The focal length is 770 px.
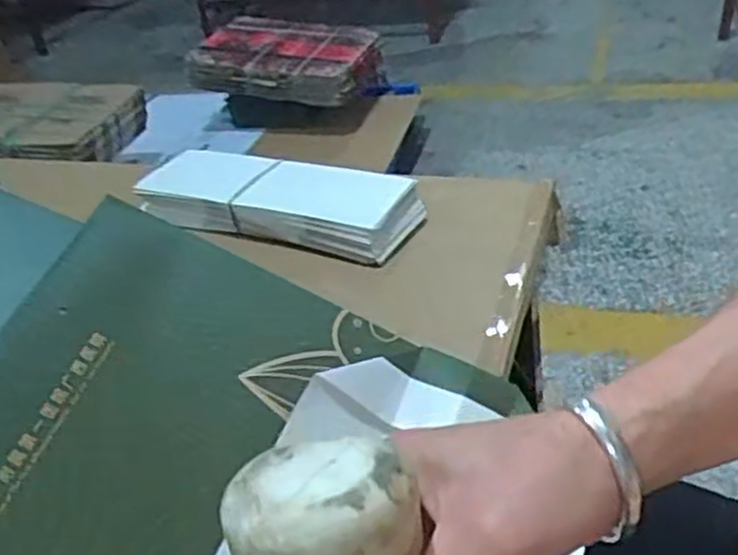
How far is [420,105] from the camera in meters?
2.492

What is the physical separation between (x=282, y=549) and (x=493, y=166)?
2.317 metres

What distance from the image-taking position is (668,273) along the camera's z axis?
1.879 meters

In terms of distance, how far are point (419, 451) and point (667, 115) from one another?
8.831 feet

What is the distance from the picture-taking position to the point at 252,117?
2213mm

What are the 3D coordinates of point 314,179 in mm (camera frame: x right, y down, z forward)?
(-52, -94, 737)

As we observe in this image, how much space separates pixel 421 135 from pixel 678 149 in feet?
2.678

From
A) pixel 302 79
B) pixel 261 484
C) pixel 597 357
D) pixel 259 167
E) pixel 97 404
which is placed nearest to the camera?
pixel 261 484

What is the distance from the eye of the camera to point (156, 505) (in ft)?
1.266

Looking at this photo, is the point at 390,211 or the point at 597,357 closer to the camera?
the point at 390,211

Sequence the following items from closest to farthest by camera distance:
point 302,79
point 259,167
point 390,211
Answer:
point 390,211, point 259,167, point 302,79

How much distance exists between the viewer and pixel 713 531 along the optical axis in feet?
1.426

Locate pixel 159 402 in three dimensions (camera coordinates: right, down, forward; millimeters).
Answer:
(-109, 65, 401)

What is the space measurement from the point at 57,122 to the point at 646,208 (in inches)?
60.49

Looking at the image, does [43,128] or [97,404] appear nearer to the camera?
[97,404]

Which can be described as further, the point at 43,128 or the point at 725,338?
the point at 43,128

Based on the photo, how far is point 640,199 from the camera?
86.25 inches

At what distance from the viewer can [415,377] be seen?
17.07 inches

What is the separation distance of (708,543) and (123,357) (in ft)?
1.090

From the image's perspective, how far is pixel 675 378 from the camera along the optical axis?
294 mm

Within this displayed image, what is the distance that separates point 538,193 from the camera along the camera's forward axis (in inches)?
29.54

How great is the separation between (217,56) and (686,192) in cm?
135.1

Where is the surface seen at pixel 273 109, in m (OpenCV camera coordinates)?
(-0.266, -0.468, 2.158)
